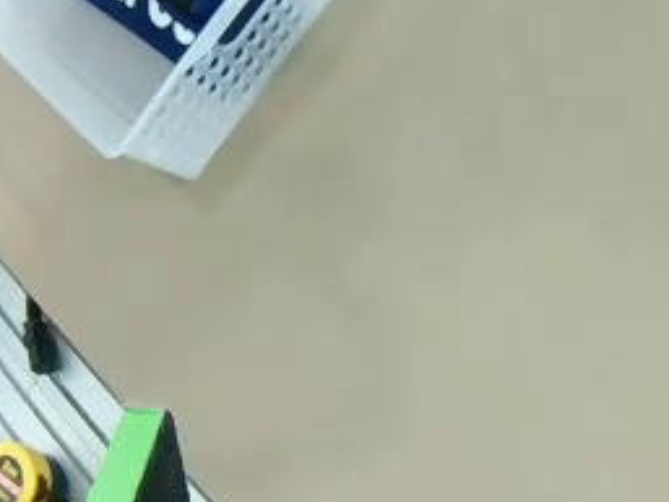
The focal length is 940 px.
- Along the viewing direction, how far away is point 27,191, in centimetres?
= 59.2
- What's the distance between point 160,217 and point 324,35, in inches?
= 5.5
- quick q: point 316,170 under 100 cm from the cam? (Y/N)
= Y
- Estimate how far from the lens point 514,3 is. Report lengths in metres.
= 0.472
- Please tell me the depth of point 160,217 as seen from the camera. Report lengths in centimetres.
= 53.7
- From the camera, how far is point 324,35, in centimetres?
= 52.0
